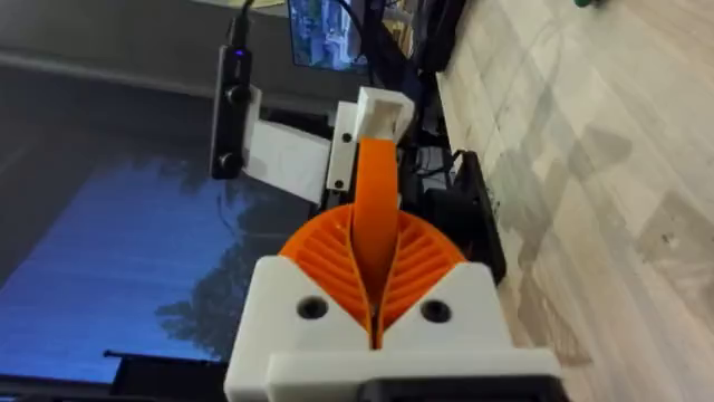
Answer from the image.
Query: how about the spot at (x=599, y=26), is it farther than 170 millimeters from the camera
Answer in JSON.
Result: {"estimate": true}
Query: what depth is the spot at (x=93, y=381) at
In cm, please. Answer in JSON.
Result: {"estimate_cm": 219.3}
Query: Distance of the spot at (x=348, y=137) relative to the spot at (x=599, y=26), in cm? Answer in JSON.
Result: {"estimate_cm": 22.1}
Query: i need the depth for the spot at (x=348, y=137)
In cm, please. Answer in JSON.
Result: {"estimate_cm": 32.9}
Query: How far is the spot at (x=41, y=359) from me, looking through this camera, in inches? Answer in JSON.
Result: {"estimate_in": 86.6}
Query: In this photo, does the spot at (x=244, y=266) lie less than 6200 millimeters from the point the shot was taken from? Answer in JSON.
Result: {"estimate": true}
